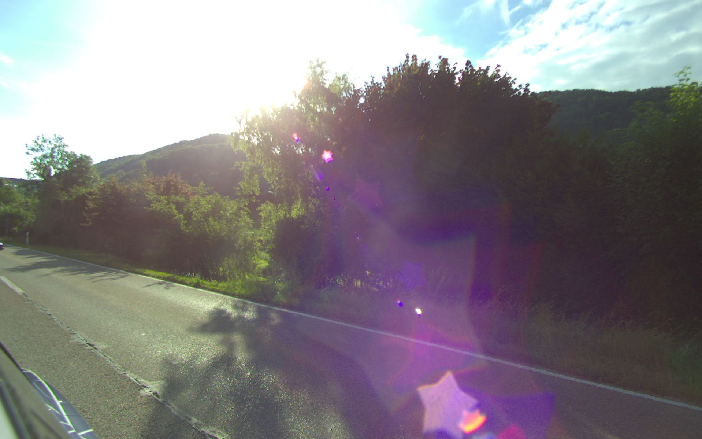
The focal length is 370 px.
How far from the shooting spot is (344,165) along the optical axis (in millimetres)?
9982

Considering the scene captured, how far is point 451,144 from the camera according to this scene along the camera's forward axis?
33.1ft

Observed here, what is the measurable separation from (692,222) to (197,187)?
16.0 metres

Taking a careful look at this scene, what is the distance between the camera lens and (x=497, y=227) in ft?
28.4

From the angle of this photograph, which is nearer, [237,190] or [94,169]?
[237,190]

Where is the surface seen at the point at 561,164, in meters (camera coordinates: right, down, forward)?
(4.78, -1.21, 8.38)

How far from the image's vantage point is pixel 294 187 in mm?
16203

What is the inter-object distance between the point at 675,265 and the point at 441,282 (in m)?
4.70

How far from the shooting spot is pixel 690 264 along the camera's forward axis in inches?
264

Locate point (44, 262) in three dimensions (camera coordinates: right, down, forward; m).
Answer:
(-13.13, 1.79, 15.44)

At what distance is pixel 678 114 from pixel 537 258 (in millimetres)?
3557

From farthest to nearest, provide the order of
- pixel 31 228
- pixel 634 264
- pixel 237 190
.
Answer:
pixel 31 228, pixel 237 190, pixel 634 264

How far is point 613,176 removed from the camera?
7708 millimetres

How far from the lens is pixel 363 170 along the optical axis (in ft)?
34.5

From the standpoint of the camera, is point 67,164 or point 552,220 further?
point 67,164

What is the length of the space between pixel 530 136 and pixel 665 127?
2.55m

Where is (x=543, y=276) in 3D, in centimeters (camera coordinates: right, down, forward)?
(436, 126, 836)

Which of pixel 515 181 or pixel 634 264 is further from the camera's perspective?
pixel 515 181

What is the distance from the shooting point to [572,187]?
7981 millimetres

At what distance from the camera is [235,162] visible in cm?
1766

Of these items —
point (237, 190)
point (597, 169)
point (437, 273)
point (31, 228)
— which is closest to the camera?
point (597, 169)

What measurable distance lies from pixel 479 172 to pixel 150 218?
1630 cm

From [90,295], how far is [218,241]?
707 centimetres
